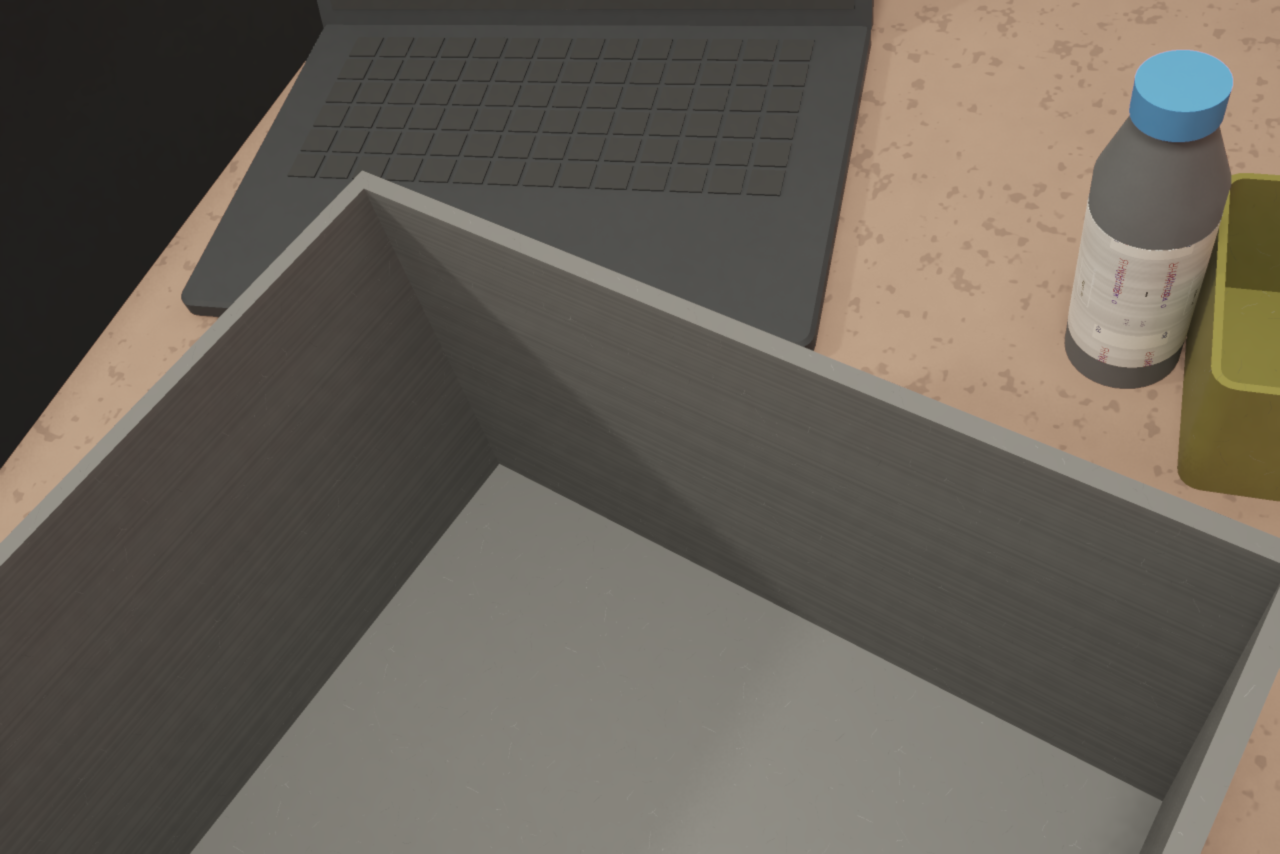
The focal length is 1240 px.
From the camera, how far is the bottle at (1151, 223)? Answer: 43.1 centimetres.
From the camera, how far is the laptop at (580, 139)? Answer: 63.2 centimetres.
From the camera, how far is the spot at pixel (497, 792)? Answer: 45.5 centimetres.
From the camera, how far is the spot at pixel (723, 693)? Answer: 46.1 centimetres.
From the camera, how far is the spot at pixel (369, 104)? Answer: 67.9 centimetres.
